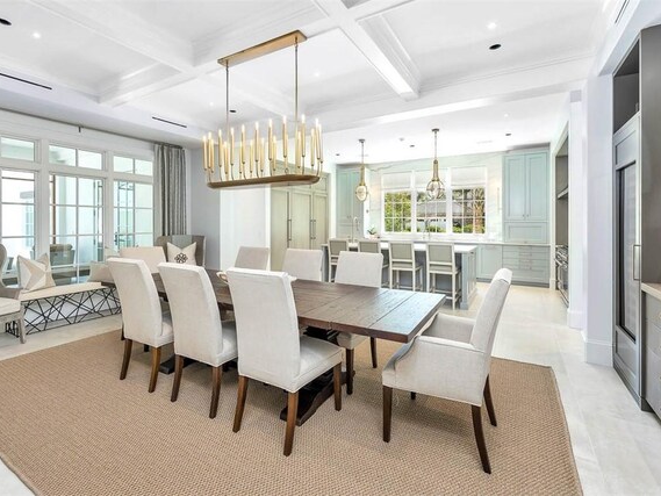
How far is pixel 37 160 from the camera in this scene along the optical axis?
4.27m

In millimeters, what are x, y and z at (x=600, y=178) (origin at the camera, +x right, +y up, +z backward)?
(2209, 570, -2954)

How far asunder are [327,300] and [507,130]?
4.81 m

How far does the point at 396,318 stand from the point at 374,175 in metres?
6.96

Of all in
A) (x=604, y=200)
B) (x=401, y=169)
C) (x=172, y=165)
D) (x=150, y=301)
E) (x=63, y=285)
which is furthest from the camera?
(x=401, y=169)

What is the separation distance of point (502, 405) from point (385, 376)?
990 millimetres

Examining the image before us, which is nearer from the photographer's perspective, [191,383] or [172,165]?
[191,383]

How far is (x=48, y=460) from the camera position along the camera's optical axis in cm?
182

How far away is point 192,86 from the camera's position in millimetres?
3986

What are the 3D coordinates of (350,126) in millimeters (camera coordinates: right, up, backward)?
(251, 1555, -4573)

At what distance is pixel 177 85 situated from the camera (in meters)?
3.63

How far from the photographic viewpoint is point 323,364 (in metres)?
2.10

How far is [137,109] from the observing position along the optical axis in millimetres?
4481

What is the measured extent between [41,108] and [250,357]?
3826mm

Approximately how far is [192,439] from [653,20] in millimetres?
3656

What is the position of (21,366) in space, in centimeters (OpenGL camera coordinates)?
(-261, -100, -300)

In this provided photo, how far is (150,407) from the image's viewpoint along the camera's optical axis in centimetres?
235

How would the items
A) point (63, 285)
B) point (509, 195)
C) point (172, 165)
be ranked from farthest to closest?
point (509, 195), point (172, 165), point (63, 285)

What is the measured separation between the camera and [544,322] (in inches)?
171

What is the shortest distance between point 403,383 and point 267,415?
0.92m

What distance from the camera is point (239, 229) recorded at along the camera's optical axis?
6.10 m

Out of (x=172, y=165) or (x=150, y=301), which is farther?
(x=172, y=165)
